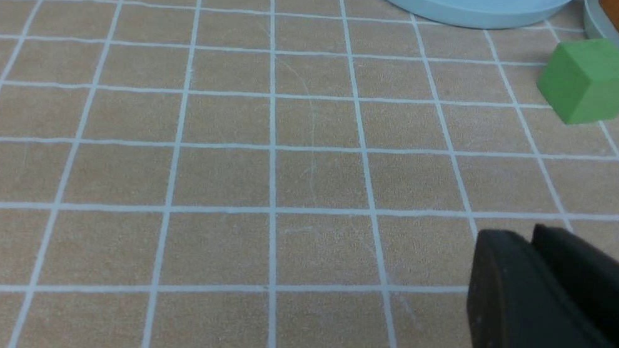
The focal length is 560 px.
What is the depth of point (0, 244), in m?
0.238
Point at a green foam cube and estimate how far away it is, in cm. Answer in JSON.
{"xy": [588, 79], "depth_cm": 30.5}
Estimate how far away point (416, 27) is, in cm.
38.4
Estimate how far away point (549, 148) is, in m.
0.315
